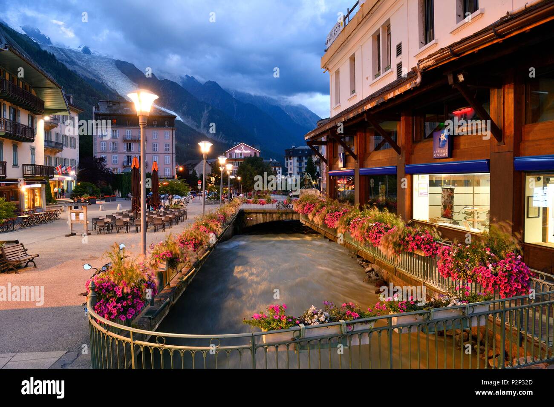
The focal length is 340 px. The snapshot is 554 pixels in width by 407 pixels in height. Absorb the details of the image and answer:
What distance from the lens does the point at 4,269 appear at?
427 inches

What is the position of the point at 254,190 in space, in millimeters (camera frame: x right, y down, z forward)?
(-3629, -2069, 53875)

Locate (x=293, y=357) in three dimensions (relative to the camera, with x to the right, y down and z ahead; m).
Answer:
(0.38, 3.47, 7.61)

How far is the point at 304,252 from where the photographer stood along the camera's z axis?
65.4 ft

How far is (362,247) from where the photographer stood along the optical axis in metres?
13.3

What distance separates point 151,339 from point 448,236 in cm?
937

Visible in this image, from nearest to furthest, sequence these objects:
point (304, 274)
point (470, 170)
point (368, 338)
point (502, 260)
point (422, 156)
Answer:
point (368, 338)
point (502, 260)
point (470, 170)
point (422, 156)
point (304, 274)

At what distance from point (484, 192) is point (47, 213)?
27.8 m

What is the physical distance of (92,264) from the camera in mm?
11828

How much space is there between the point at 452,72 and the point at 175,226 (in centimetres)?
1888

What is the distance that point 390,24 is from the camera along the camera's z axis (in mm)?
14453

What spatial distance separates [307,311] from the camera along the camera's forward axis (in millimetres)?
5840

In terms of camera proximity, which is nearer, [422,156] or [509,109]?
[509,109]

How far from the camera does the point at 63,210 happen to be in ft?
113

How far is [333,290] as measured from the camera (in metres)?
12.8

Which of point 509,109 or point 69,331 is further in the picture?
point 509,109

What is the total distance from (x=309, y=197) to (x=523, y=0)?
1548 cm

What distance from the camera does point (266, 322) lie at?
539 cm

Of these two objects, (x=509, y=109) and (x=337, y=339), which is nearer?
(x=337, y=339)

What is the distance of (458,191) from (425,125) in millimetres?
2964

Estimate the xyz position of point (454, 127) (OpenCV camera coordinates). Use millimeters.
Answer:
(5510, -2367, 10531)

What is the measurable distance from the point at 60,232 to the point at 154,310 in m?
16.2
